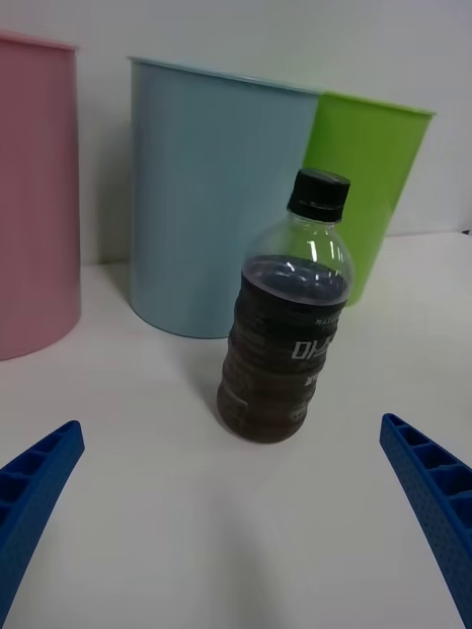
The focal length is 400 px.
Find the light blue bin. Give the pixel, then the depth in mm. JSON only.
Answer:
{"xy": [217, 193], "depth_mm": 311}

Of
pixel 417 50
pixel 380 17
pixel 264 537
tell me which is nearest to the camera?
pixel 264 537

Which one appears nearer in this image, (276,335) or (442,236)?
(276,335)

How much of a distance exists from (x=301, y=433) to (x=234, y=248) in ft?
0.521

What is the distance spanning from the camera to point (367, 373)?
37.7 centimetres

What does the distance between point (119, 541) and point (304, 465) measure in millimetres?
126

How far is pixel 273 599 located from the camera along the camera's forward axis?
0.194 metres

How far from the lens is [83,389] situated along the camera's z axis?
0.304 meters

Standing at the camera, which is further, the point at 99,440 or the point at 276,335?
the point at 99,440

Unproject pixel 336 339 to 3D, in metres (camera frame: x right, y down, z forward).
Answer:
(0.107, 0.027, 0.422)

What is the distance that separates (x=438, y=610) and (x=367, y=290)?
1.297ft

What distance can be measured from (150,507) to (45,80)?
26.7 centimetres

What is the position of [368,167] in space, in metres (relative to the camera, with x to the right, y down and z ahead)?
(0.130, -0.145, 0.392)

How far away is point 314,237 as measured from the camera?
22.5cm

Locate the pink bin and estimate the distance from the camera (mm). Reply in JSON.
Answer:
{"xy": [29, 193], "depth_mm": 268}

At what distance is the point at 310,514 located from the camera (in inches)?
9.37

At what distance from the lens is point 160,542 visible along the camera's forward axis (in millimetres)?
211

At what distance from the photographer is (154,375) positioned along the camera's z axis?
331 mm

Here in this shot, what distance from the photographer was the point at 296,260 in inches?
8.85

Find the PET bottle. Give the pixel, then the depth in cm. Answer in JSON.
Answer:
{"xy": [287, 324], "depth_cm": 22.8}
